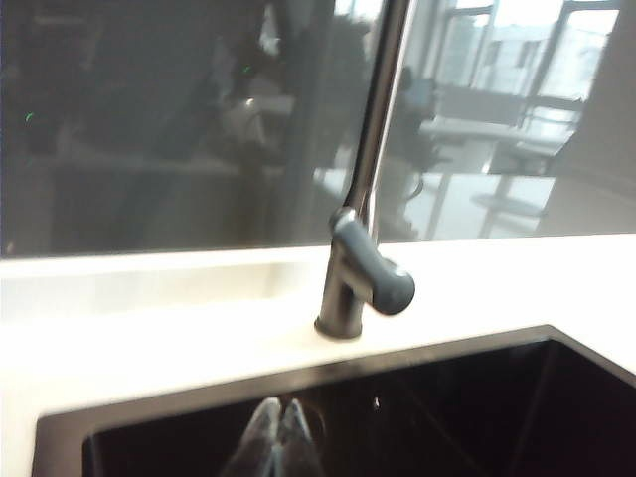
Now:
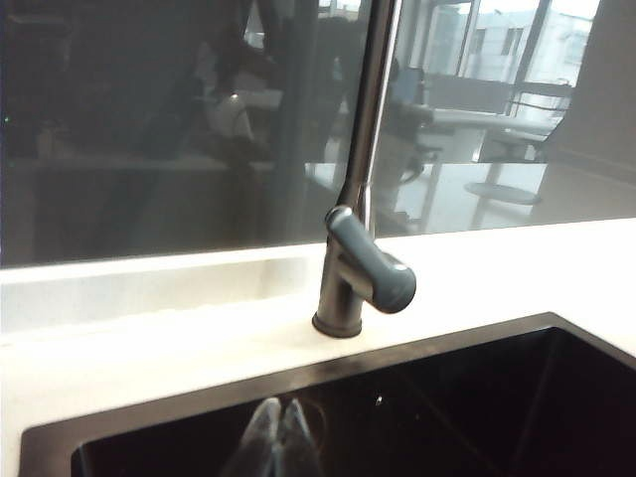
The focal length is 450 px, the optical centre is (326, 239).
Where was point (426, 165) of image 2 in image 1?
[435, 175]
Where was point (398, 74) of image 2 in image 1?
[412, 83]
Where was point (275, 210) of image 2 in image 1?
[284, 213]
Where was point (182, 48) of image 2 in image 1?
[200, 54]
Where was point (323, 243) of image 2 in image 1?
[327, 247]
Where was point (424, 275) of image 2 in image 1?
[424, 282]
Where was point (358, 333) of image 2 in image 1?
[358, 336]
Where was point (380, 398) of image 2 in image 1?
[377, 404]
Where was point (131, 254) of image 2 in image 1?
[143, 251]
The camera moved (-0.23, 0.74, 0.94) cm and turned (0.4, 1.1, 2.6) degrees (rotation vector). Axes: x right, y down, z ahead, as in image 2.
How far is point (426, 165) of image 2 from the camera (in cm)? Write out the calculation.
Match in image 1: (435, 175)
Lens distortion: small
Without the rotation = (435, 175) rotated by (-0.4, -1.1, -2.6) degrees = (423, 174)
Shift in y = 174 − 165 = 9 px, too small to triangulate
Depth ≈ 52.9 cm
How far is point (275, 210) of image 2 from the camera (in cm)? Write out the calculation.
Match in image 1: (284, 213)
Lens distortion: small
Without the rotation = (284, 213) rotated by (-0.4, -1.1, -2.6) degrees = (274, 218)
Shift in y = 218 − 210 = 8 px, too small to triangulate
Depth ≈ 44.7 cm
